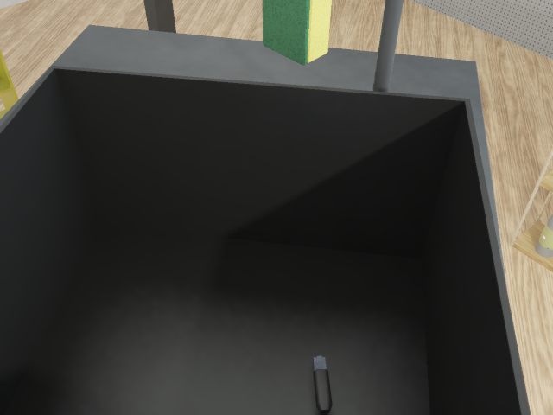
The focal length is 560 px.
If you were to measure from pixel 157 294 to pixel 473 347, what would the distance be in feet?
1.149

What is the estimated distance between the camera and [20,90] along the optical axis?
8.312ft

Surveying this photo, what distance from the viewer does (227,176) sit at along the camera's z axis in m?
0.610

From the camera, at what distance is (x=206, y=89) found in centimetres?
53.7

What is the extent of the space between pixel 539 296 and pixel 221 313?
1417 mm

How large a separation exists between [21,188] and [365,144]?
326mm

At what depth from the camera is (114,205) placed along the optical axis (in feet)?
2.190

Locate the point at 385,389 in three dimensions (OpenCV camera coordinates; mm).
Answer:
(105, 175, 538)

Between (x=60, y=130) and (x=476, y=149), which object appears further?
(x=60, y=130)

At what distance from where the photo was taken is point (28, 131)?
20.14 inches

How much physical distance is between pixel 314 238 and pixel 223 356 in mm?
178

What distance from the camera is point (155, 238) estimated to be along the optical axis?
0.679m

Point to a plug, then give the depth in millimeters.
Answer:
[321,386], 525 millimeters

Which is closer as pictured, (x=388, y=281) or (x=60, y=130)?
(x=60, y=130)

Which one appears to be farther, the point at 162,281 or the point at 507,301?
the point at 162,281

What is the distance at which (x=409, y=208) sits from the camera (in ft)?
1.986

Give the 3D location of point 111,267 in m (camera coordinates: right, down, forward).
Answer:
(-0.190, 0.069, 0.646)

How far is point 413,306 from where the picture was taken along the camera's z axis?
60.8 centimetres
